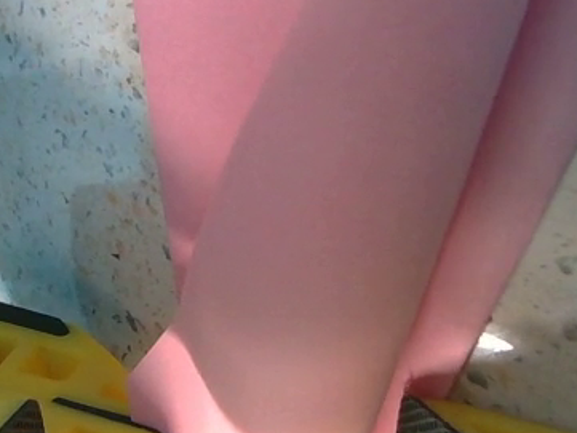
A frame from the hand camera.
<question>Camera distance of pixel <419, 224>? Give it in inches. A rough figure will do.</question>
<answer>About 3 inches</answer>
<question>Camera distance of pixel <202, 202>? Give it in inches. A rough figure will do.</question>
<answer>About 4 inches</answer>
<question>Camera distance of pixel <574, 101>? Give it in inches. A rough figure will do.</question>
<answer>About 3 inches</answer>
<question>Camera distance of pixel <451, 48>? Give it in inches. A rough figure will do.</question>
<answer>About 3 inches</answer>
